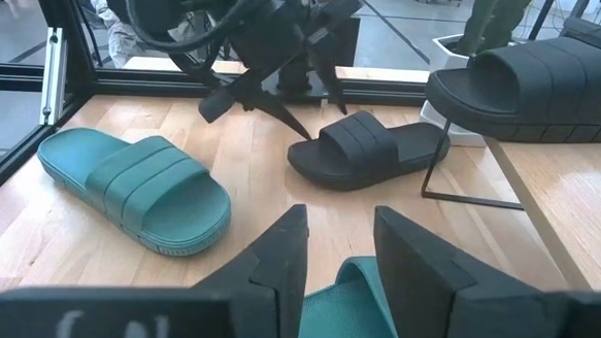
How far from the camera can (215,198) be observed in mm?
364

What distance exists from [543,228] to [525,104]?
0.315 feet

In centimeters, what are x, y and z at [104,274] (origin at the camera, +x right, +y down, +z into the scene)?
(-17.9, 9.7, 31.0)

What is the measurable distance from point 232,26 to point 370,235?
0.250 m

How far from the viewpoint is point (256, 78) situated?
1.041ft

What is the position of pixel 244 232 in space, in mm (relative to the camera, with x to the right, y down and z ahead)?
(-59, 68, 361)

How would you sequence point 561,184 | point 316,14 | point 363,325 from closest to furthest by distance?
1. point 561,184
2. point 363,325
3. point 316,14

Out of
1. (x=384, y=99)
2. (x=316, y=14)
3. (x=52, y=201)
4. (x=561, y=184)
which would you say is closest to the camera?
(x=561, y=184)

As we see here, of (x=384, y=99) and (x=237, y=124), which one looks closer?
(x=237, y=124)

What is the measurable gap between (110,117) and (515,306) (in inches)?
23.72

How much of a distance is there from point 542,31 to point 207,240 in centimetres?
426.7

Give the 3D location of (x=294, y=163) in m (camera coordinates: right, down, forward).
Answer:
(-0.007, -0.007, 0.429)

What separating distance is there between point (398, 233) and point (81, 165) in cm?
39.8

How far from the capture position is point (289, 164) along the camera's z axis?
1.523ft

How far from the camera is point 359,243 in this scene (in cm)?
35.8

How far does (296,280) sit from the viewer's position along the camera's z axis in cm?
8.4

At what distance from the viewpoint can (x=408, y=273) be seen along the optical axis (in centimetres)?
7.9

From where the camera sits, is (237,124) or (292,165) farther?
(237,124)

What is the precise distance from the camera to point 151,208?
1.045 ft

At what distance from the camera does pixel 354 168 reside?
409 mm

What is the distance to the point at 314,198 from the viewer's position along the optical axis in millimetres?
412

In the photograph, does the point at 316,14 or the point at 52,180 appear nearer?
the point at 316,14
